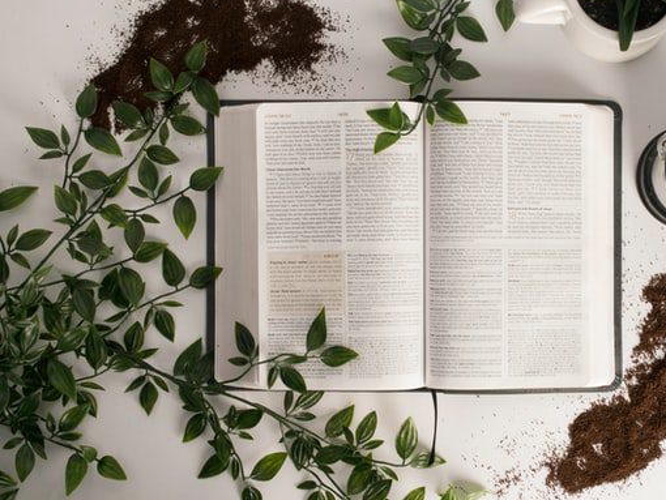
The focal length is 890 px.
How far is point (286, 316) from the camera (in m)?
0.722
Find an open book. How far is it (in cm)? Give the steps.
Location: (422, 242)
Edges: (214, 226), (618, 261)
Size in the image = √((618 - 214)² + (261 - 226)²) = 406 px
Real size ≈ 32.8 cm
Depth = focal length · real size / size in the image = 890 · 32.8 / 406 = 71.9 cm
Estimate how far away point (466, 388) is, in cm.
72.1
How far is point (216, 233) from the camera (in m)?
0.735
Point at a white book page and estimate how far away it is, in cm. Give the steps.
Location: (521, 248)
Edges: (516, 387), (526, 105)
Size in the image = √((526 - 516)² + (387 - 105)²) = 282 px
Real size ≈ 22.9 cm
Depth = focal length · real size / size in the image = 890 · 22.9 / 282 = 72.3 cm
